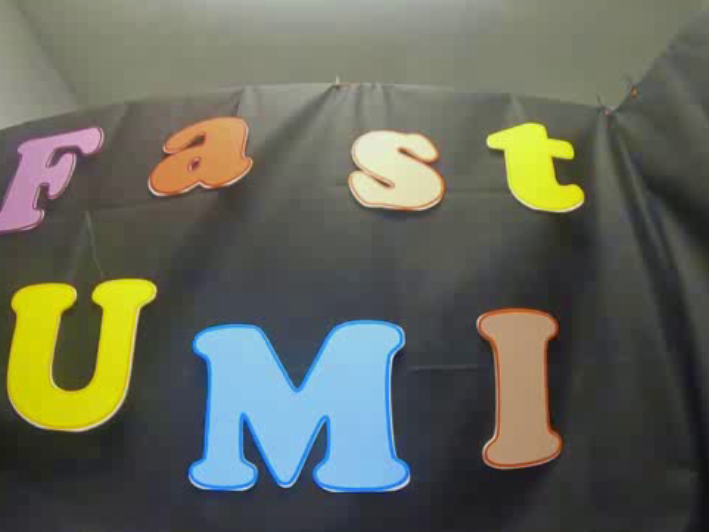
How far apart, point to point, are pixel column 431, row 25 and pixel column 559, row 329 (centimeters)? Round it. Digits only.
161

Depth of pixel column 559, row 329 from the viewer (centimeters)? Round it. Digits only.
77

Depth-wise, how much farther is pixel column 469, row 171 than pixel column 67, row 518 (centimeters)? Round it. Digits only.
35

